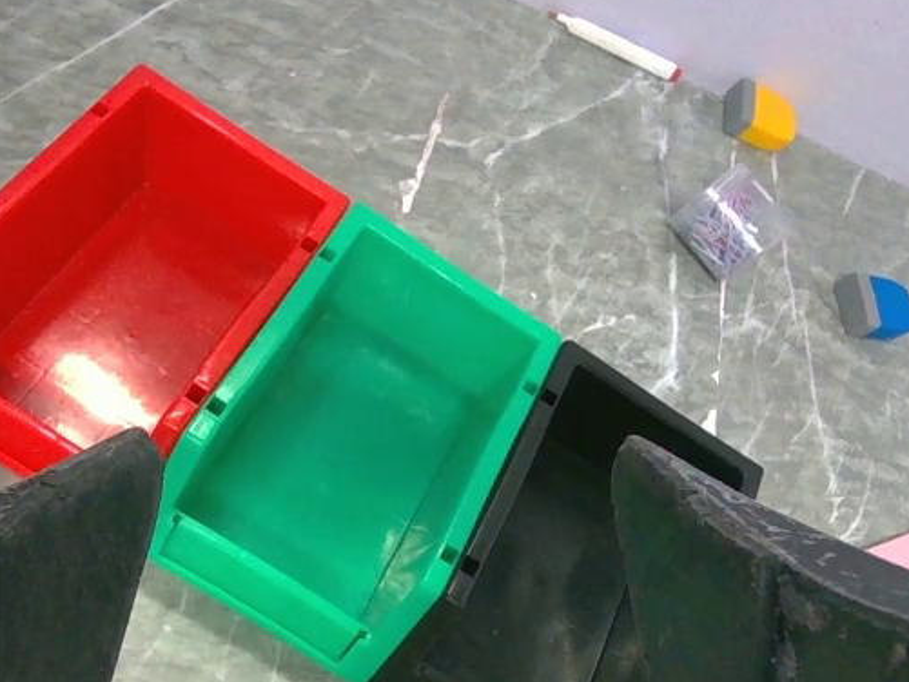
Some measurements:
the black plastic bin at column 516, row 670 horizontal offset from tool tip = Right: 56 mm.
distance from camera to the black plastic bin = 390 mm.
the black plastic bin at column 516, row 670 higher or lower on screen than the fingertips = Lower.
